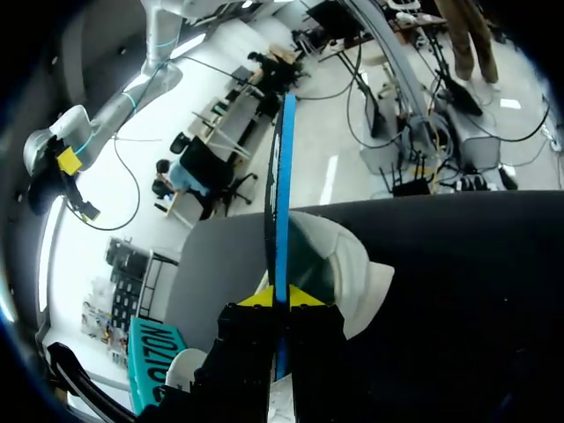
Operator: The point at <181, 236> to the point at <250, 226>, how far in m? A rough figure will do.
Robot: In the real scene, the point at <181, 236> and the point at <250, 226> are separated by 2.8 meters, point to point.
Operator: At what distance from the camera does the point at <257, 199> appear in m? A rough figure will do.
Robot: From where the picture was taken, the point at <257, 199> is about 2.0 meters away.
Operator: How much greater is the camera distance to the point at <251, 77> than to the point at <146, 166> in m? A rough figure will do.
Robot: In this image, the point at <251, 77> is behind the point at <146, 166> by roughly 1.0 meters.
